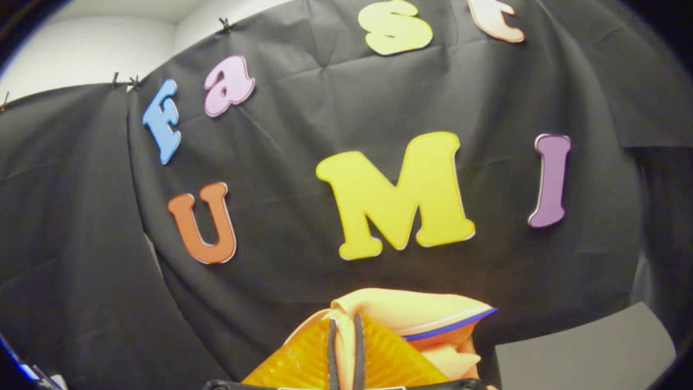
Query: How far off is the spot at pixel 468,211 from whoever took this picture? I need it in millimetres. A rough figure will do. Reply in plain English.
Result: 591 mm or so.
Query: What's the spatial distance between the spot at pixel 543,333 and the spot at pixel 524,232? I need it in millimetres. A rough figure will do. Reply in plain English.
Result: Roughly 474 mm.
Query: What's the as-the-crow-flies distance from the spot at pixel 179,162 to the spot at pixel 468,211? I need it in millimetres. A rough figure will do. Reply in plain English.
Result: It's about 929 mm.
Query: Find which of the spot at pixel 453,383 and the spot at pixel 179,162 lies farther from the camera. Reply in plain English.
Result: The spot at pixel 179,162 sits farther back.
